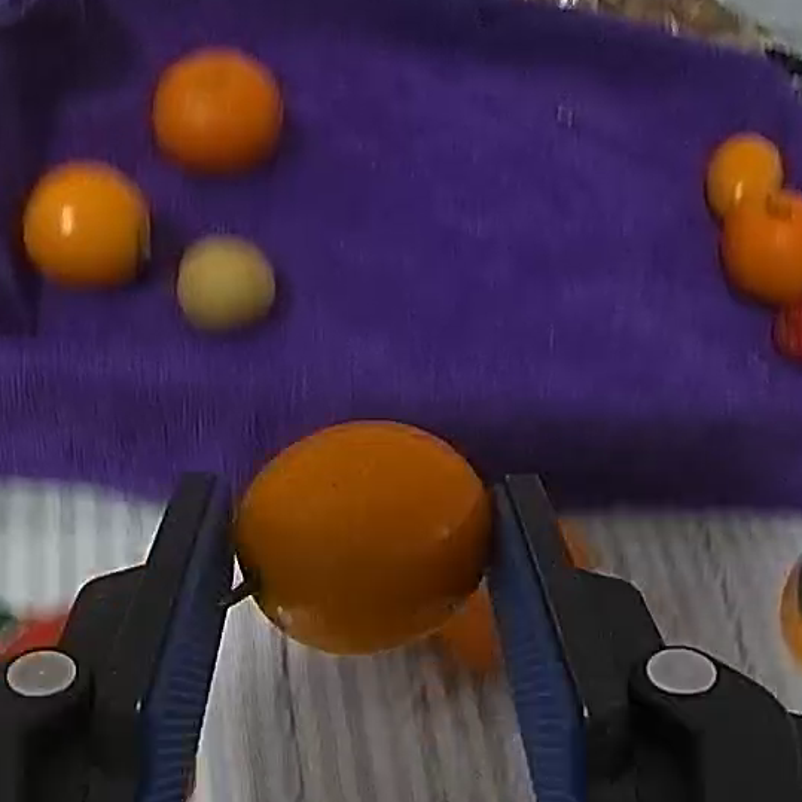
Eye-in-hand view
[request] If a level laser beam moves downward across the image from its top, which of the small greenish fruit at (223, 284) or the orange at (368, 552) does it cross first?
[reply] the small greenish fruit
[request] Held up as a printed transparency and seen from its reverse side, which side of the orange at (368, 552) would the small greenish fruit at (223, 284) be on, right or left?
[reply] right
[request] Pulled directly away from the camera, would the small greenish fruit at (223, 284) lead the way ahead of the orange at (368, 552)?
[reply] yes
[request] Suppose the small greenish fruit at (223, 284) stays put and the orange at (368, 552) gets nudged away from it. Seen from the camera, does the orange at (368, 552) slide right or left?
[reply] right
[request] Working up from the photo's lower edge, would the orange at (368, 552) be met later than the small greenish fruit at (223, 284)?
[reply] no
